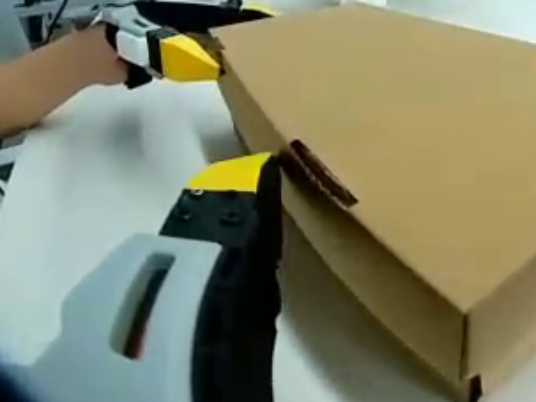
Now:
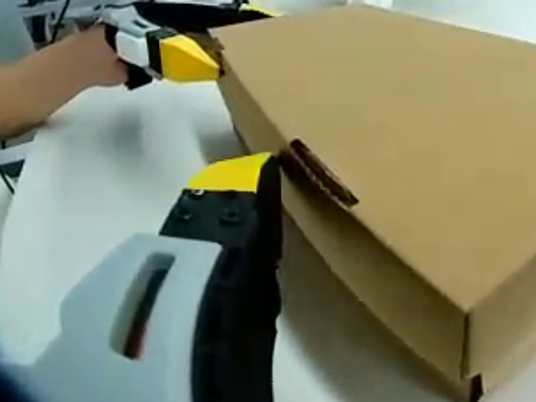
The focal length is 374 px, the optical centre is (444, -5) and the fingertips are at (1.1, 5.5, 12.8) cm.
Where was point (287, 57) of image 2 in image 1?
[285, 56]
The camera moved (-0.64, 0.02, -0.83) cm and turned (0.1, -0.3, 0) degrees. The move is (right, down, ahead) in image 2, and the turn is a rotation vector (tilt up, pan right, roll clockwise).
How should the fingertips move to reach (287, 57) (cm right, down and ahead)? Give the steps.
In image 1: (285, 56)
Lens distortion: too large to triangulate
Depth by eye ≈ 19.8 cm
Right of the camera ≈ -9.0 cm
Down from the camera ≈ 3.5 cm
Offset = (right, down, depth) − fingertips = (-9.0, 3.5, 19.8) − (1.1, 5.5, 12.8) = (-10.1, -2.0, 7.0) cm
Is that point where the fingertips would close? no
